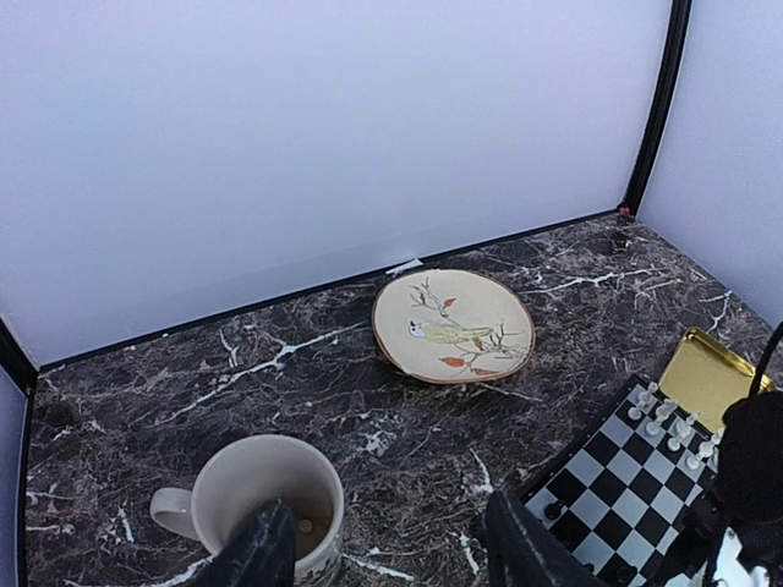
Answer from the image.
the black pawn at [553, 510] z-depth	13 in.
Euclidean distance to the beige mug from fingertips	8 in.
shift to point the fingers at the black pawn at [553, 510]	6 in right, 9 in down.
